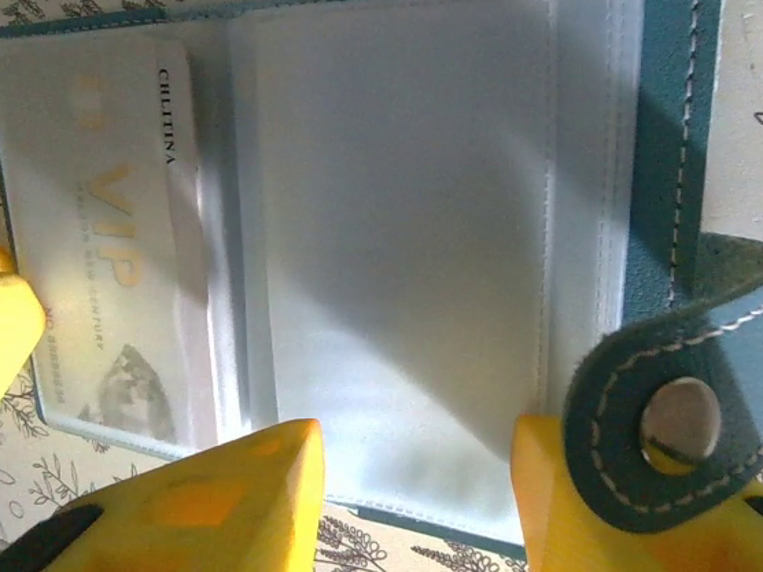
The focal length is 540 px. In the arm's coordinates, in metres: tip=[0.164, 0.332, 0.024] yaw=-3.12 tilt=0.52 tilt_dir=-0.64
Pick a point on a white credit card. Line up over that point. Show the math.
White credit card: pixel (100, 177)
Going straight down, the gripper lands at: (430, 436)
Offset right in the image ≈ -0.071 m
Offset up in the image ≈ 0.048 m
Image right, in the arm's axes = (cos(yaw), sin(yaw)) = (cos(-3.12), sin(-3.12)) = (-1.000, -0.022)
Image up, in the arm's axes = (-sin(yaw), cos(yaw)) = (0.022, -1.000)
Move = offset right × image right + offset up × image up = -0.071 × (-1.000, -0.022) + 0.048 × (0.022, -1.000) = (0.072, -0.046) m
Goal = tip + move = (0.164, 0.332) + (0.072, -0.046) = (0.236, 0.286) m
Length of the move = √(0.072² + (-0.046)²) = 0.085 m
Lined up before the move (within 0.02 m)? 0.085 ≥ 0.02, so no
